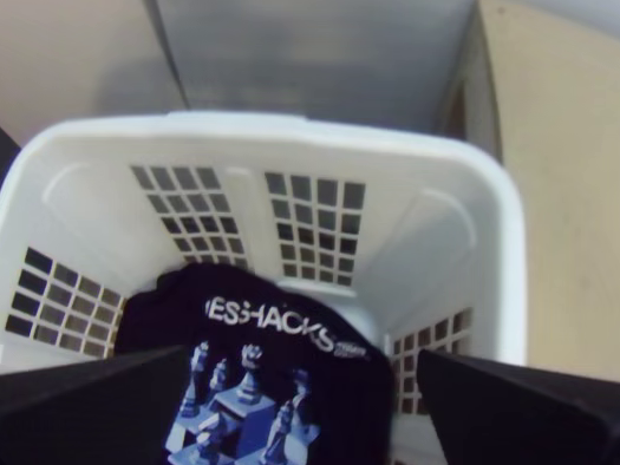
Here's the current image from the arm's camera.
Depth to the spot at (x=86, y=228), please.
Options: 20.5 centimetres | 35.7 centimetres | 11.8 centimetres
35.7 centimetres
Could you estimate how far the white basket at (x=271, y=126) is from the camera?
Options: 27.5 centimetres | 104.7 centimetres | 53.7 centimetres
27.5 centimetres
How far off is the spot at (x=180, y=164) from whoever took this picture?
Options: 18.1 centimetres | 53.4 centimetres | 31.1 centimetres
31.1 centimetres
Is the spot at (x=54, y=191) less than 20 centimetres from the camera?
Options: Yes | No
No
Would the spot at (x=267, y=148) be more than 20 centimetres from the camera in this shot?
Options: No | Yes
Yes
